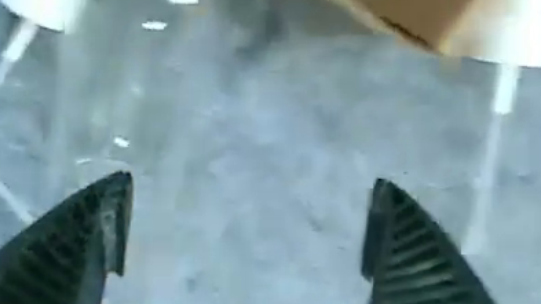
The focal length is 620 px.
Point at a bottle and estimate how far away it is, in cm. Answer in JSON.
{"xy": [130, 65], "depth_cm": 20.8}
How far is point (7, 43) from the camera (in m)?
0.204
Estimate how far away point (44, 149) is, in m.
0.214
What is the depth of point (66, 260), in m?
0.097
